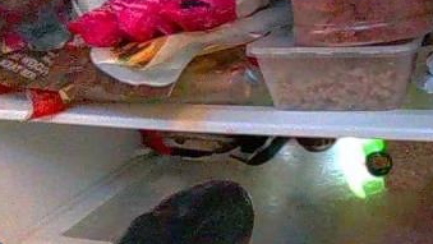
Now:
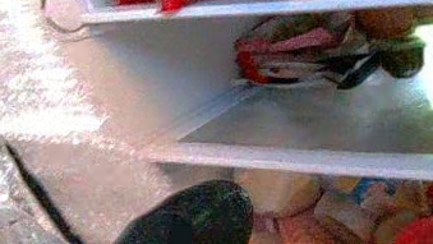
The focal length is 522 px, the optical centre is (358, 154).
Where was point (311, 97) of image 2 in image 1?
[219, 171]
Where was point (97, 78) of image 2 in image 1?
out of view
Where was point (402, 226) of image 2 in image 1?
out of view
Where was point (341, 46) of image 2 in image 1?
hidden
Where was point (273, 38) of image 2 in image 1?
hidden
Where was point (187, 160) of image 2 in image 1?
out of view
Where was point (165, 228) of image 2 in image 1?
on the gripper
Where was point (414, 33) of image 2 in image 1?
hidden
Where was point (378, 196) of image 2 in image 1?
out of view
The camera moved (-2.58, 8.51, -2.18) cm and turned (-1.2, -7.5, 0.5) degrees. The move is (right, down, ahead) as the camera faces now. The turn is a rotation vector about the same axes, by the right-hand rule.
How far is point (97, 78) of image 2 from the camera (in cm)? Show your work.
In image 1: out of view, so can't triangulate
Depth ≈ 51.1 cm
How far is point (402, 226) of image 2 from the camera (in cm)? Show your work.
In image 1: out of view, so can't triangulate
Depth ≈ 57.5 cm
